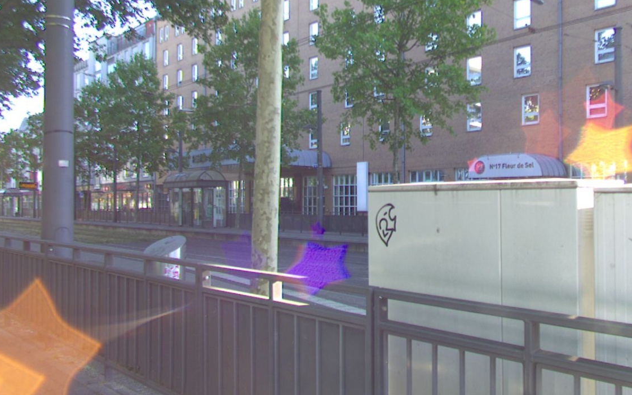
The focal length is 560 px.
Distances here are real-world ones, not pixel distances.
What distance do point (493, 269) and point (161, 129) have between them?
30.8 meters

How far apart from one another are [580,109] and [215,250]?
65.2 feet

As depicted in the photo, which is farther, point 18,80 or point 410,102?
point 18,80

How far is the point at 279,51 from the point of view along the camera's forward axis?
380cm

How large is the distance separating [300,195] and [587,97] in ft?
81.6

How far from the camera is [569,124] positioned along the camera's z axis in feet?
94.1

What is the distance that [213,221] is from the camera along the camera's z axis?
31.5m

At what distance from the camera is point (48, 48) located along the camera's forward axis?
232 inches

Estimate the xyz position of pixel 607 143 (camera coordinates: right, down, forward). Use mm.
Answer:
(14872, -2679, 27045)

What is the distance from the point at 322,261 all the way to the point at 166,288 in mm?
7370

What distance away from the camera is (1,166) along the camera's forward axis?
2905 inches

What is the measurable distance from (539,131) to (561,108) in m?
1.73

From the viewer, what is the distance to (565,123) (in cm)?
2880

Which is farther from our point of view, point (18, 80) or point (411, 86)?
point (18, 80)

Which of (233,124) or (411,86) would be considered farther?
(233,124)

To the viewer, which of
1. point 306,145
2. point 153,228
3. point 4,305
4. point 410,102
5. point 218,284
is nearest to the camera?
point 4,305

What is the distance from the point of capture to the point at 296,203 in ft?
153

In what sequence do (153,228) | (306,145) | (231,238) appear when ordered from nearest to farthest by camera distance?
(231,238) → (153,228) → (306,145)

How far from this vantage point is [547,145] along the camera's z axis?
2968cm

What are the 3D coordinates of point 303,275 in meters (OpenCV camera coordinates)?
(-0.25, 1.70, 12.88)

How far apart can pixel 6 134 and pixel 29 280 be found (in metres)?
77.3

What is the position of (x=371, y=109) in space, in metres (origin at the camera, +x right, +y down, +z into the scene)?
(2.07, -3.18, 20.64)

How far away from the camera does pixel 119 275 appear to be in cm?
1098
